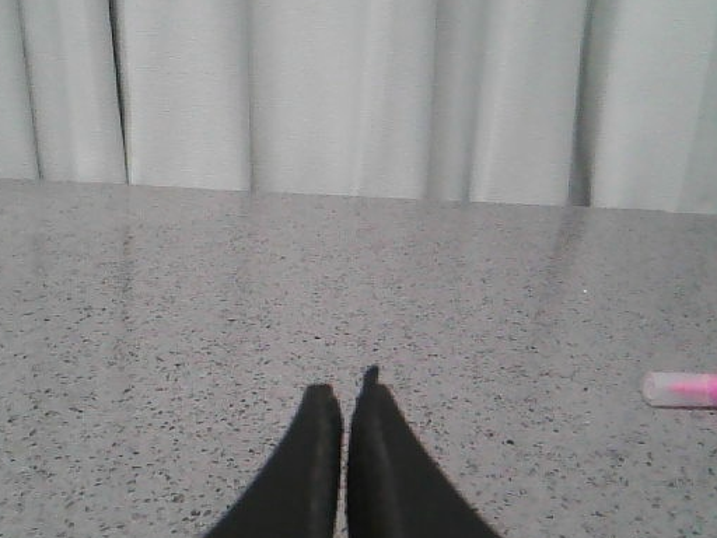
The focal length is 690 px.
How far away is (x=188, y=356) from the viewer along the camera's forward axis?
0.340 m

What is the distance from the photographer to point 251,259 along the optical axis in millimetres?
462

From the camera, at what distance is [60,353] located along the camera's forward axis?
33.5 cm

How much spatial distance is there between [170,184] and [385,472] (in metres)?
0.558

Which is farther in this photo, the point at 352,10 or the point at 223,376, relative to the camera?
the point at 352,10

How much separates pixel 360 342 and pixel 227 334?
2.76 inches

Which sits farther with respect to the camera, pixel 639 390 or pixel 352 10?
pixel 352 10

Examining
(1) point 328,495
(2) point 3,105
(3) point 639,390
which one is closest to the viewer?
(1) point 328,495

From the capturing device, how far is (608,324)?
41.0 cm

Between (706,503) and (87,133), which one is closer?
(706,503)

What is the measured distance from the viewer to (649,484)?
27.7 cm

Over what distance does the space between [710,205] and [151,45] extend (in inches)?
20.73

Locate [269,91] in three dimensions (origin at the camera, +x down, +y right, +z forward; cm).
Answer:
(-16.0, -8.0, 61.5)

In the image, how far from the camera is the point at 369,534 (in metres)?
0.086

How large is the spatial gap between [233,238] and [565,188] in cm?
33.0

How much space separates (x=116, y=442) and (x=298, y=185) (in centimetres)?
39.3

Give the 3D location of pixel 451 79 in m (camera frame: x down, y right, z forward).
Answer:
(-0.170, 0.084, 0.615)

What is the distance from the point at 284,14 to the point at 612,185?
0.338 m

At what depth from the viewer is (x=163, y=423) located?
0.289 m

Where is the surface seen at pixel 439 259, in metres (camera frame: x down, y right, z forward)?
(-0.007, 0.057, 0.488)

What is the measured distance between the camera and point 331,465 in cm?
8.7

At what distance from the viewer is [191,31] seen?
55.8cm

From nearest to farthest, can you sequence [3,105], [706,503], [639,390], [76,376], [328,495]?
[328,495] < [706,503] < [76,376] < [639,390] < [3,105]
